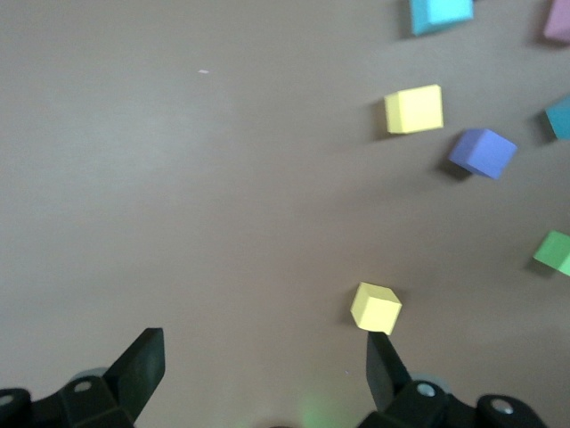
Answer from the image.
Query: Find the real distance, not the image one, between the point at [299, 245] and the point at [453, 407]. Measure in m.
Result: 0.518 m.
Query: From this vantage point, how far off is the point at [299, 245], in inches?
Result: 24.4 in.
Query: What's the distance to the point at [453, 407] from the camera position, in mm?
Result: 102 mm.
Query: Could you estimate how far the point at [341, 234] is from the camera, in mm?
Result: 617 mm.
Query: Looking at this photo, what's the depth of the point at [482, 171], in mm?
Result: 540 mm.
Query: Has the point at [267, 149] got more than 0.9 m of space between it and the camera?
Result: No.
